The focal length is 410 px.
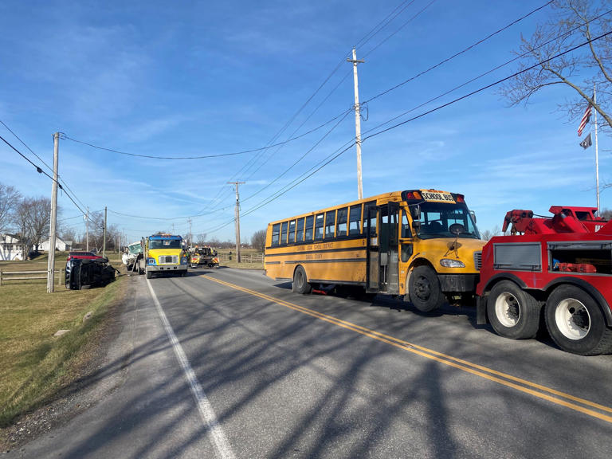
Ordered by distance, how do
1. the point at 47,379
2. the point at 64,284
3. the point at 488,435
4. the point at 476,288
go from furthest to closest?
the point at 64,284, the point at 476,288, the point at 47,379, the point at 488,435

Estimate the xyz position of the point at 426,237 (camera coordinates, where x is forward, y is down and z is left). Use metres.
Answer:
(9.92, 0.18, -2.91)

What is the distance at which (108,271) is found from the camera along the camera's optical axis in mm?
25859

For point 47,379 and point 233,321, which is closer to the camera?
point 47,379

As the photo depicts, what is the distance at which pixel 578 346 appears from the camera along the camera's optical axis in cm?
620

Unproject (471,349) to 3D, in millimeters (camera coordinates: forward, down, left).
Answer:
(6859, 1996, -2751)

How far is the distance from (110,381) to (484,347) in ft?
19.5

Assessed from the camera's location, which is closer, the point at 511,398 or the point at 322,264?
the point at 511,398

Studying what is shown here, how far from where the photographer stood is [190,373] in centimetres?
607

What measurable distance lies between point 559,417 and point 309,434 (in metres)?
2.52

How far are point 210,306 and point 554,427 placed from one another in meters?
10.5

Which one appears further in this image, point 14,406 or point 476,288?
point 476,288

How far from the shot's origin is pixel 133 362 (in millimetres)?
6863

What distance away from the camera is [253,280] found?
23.8m

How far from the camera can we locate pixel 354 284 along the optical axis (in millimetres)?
12406

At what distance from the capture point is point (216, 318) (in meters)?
10.7

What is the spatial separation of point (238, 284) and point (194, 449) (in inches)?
673

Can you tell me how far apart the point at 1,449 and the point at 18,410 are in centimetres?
145

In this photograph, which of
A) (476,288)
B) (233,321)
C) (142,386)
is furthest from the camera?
(233,321)

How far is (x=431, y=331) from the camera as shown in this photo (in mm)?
8289

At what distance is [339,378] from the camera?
555cm

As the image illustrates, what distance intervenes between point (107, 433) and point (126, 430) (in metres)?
0.18

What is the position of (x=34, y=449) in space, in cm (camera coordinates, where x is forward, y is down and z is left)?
(402, 215, 265)
